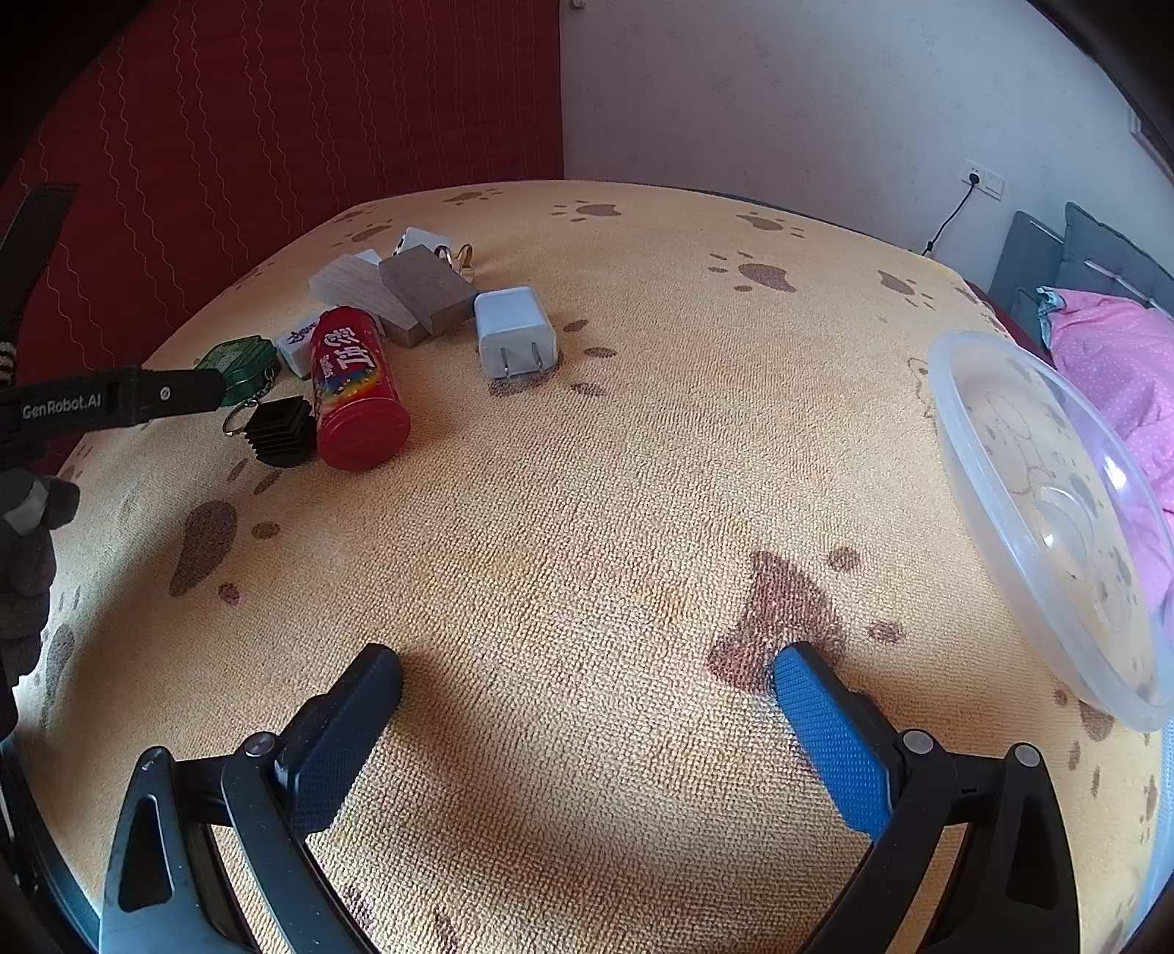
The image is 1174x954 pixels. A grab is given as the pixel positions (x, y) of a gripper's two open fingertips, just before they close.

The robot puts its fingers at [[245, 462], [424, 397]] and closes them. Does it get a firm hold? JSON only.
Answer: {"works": true}

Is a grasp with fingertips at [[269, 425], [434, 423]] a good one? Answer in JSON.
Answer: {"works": true}

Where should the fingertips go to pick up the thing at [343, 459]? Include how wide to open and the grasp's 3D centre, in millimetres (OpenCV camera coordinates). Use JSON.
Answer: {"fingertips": [[238, 463], [417, 364]], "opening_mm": 90, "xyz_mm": [-111, -44, 161]}

